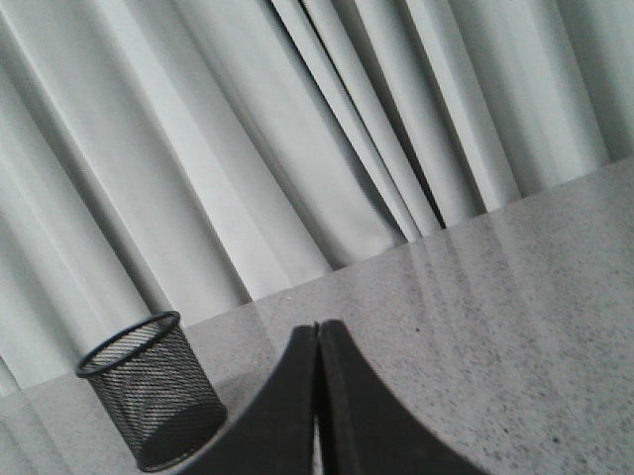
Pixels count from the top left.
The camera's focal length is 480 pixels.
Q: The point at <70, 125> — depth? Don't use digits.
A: sixty-six centimetres
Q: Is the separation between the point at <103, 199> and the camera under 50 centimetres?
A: no
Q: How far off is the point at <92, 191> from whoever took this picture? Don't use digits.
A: seventy-three centimetres
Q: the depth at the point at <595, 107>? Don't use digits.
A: sixty-five centimetres
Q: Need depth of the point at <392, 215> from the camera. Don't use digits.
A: sixty-nine centimetres
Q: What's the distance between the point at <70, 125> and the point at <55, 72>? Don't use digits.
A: seven centimetres
